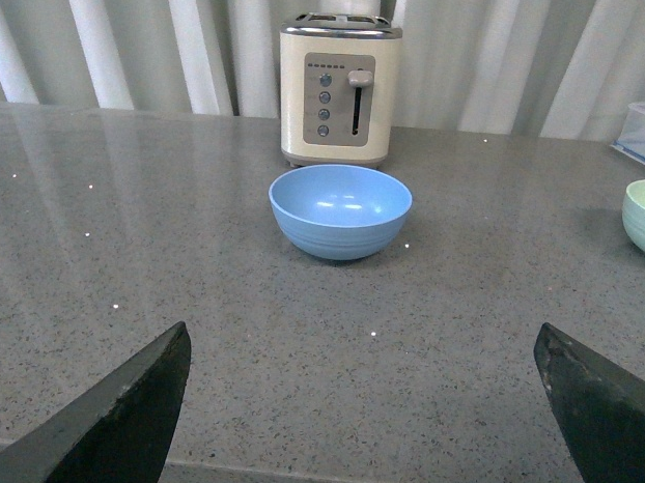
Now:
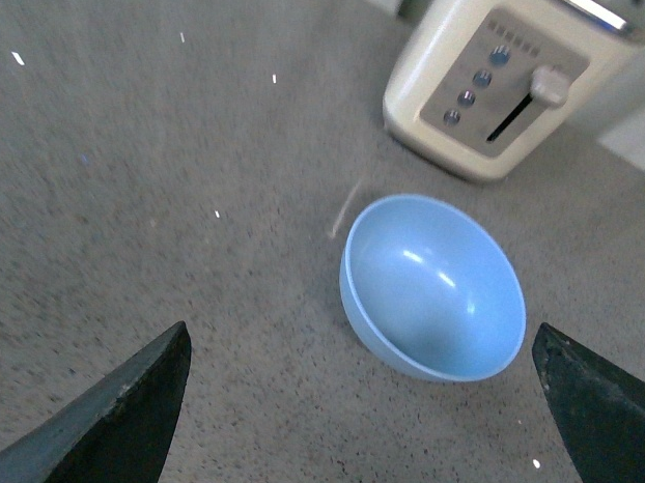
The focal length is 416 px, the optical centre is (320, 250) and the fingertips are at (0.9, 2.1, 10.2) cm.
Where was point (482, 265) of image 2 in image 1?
[376, 188]
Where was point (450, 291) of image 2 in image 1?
[363, 212]
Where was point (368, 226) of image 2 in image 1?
[284, 189]
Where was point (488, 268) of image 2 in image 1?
[380, 185]
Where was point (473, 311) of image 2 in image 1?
[382, 212]
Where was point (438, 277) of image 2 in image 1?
[351, 208]
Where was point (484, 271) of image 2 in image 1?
[378, 187]
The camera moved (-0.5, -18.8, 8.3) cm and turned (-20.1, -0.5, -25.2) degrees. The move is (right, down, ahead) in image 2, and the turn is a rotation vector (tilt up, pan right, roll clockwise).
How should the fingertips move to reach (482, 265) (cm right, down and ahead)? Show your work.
In image 1: (376, 188)
Lens distortion: small
Corrected for the turn = (376, 188) rotated by (20.1, 0.5, 25.2) degrees = (444, 65)
Parallax in y = 65 - 265 = -200 px
Pixels from centre = 65 - 250 = -185 px
Depth = (focal length * move down - pixels from centre * move ahead) / parallax = (416 * (-18.8) - (-185) * 8.3) / (-200) = (-7820.8 - (-1535.5)) / (-200) = -6285.3 / (-200) = 31.4 cm
Right of the camera ≈ 12.4 cm
Down from the camera ≈ 1.1 cm
From the fingertips = (right, down, depth) - fingertips = (12.4, 1.1, 31.4) - (0.9, 2.1, 10.2) = (11.5, -1.0, 21.2) cm
Between the fingers? no
